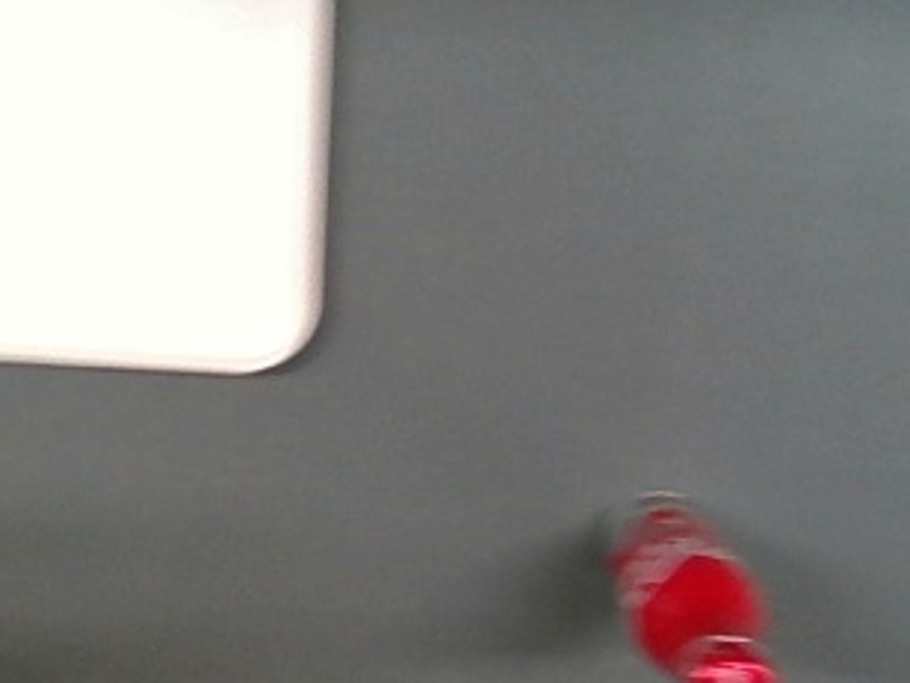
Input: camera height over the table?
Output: 0.567 m.
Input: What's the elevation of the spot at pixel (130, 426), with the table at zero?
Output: 0.000 m.
